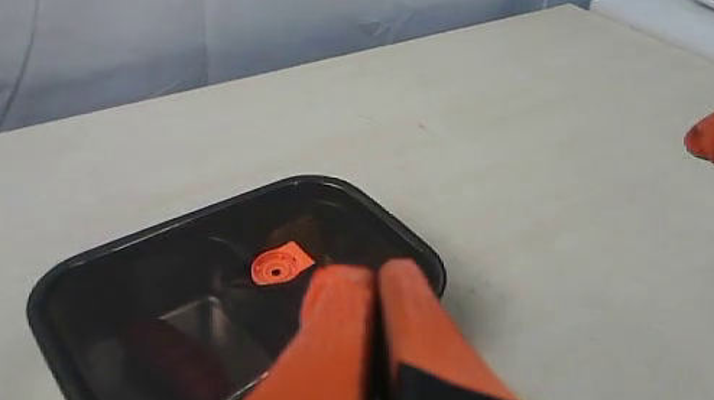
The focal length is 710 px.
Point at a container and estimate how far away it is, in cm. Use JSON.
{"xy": [159, 325], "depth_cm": 44.5}
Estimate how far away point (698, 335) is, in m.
0.512
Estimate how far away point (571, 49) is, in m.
0.965
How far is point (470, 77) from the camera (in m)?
0.863
